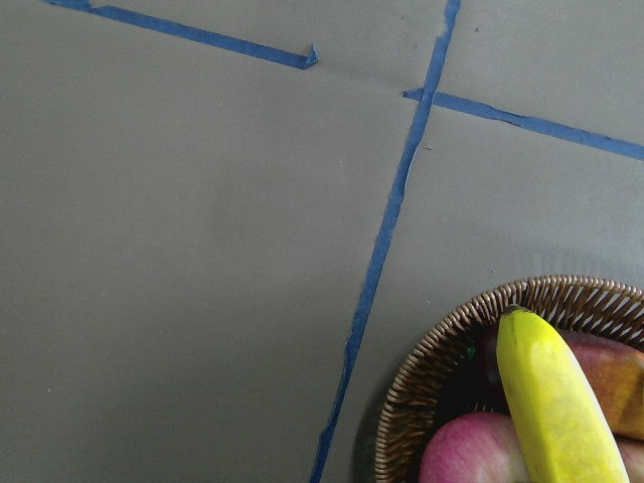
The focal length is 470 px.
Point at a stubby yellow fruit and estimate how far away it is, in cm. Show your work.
Location: (569, 447)
Edges: (511, 413), (589, 387)
Span in the image = √((589 - 511)² + (413 - 387)²) = 82 px
Actual span ≈ 4.0 cm
Distance = focal length × actual span / span in the image = 470 × 4.0 / 82 = 22.9 cm
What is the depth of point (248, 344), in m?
0.339
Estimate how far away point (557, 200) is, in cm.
33.2
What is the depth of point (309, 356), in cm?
33.6
